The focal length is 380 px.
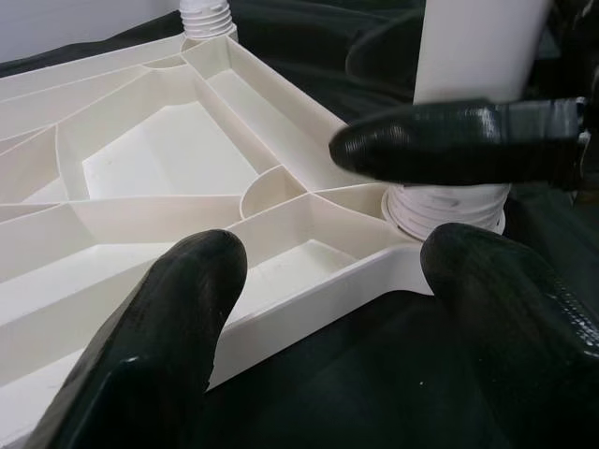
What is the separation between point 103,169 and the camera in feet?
0.957

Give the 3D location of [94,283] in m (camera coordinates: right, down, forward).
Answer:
(-0.089, 0.024, 0.162)

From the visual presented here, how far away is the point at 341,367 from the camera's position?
16.5cm

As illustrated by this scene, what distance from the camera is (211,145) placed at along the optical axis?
301 mm

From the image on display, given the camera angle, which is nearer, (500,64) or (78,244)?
(500,64)

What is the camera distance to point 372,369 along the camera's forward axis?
0.162m

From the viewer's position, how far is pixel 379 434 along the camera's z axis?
143 mm

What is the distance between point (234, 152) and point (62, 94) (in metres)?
0.166

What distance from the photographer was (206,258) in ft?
0.268

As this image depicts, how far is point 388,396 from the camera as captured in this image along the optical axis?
6.04 inches

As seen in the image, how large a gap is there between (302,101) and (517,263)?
242mm

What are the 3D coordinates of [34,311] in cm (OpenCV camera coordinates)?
(-10.9, 3.5, 15.5)

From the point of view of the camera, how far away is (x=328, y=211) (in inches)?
7.78

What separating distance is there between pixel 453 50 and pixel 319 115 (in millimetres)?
163

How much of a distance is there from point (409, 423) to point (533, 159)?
103mm

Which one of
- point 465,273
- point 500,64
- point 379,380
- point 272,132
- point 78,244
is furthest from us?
point 272,132

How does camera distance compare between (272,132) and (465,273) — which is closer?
(465,273)

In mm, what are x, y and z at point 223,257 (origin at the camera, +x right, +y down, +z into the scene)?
(-19, 7, 88)

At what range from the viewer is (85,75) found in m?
0.362

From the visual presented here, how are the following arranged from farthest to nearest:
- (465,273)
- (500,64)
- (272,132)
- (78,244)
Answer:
(272,132) → (78,244) → (500,64) → (465,273)

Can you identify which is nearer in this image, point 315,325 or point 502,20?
point 502,20

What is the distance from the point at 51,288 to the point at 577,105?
24.6 centimetres

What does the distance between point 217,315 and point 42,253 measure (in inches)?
7.34
